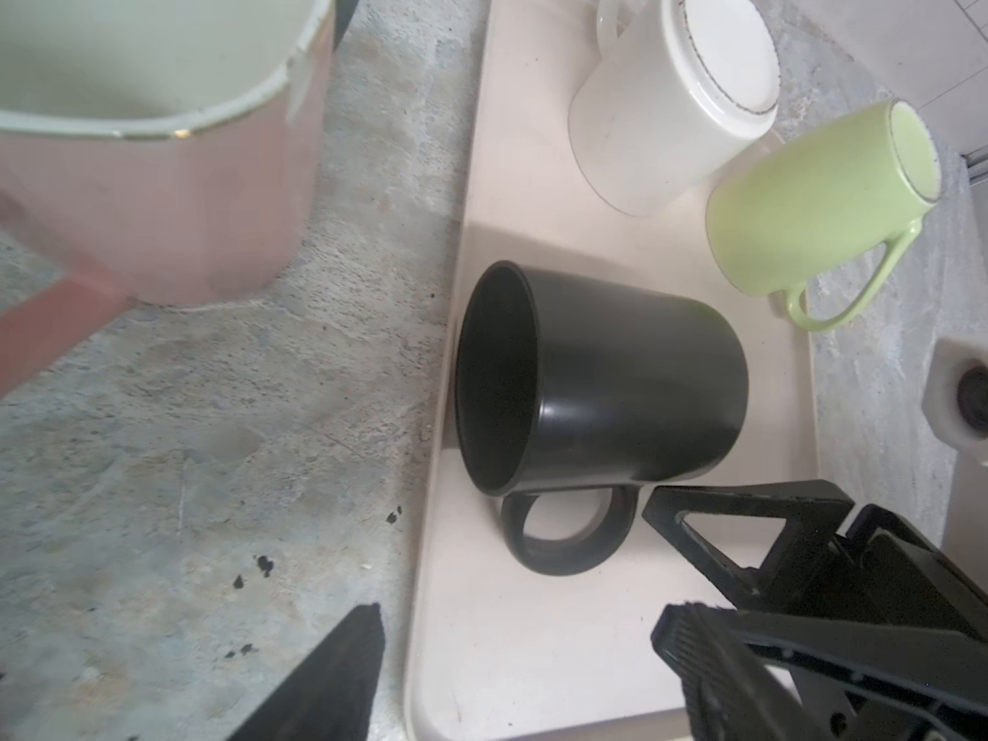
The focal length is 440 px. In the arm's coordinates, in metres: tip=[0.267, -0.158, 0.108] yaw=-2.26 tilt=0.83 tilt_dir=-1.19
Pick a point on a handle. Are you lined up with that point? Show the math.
Handle: at (565, 534)
Spot straight below the gripper: (418, 566)
Offset right in the picture ≈ 0.073 m
Offset up in the picture ≈ 0.007 m
Picture right, in the arm's axes = (cos(yaw), sin(yaw)) = (cos(-2.26), sin(-2.26)) = (-0.636, -0.772)
Picture up, in the arm's axes = (-sin(yaw), cos(yaw)) = (0.772, -0.636)
Move = offset right * picture right + offset up * picture up = 0.073 * (-0.636, -0.772) + 0.007 * (0.772, -0.636) = (-0.041, -0.061) m
Target = tip + move = (0.267, -0.158) + (-0.041, -0.061) = (0.226, -0.219) m
Length of the move = sqrt((-0.041)^2 + (-0.061)^2) = 0.073 m
Lined up (within 0.02 m)? 0.073 >= 0.02, so no
